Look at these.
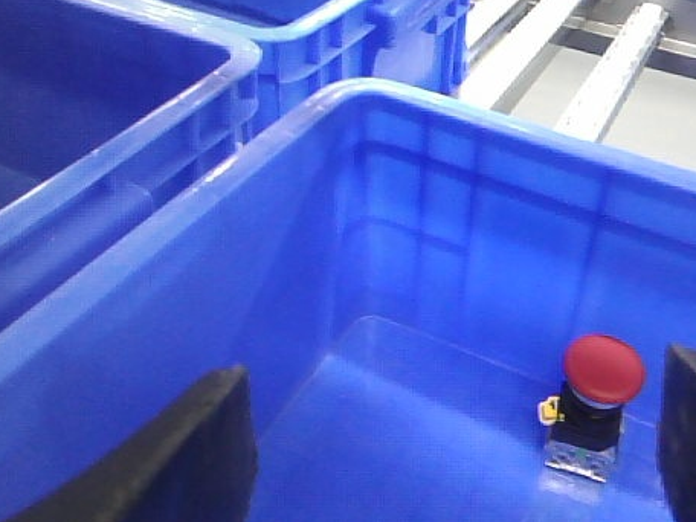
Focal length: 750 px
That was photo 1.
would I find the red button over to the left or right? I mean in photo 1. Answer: right
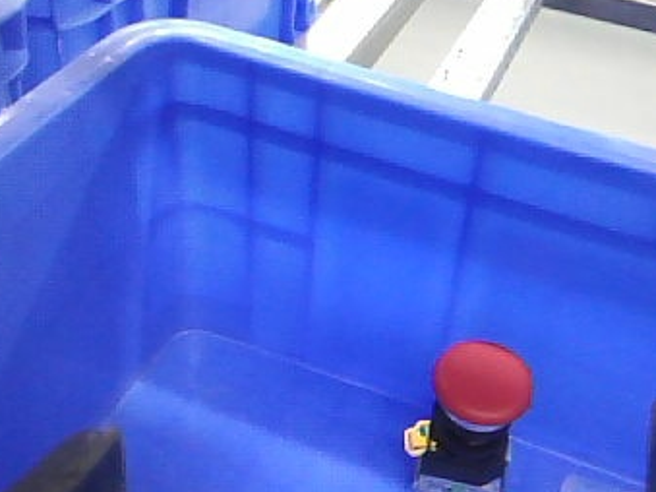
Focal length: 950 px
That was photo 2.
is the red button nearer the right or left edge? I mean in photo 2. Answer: right
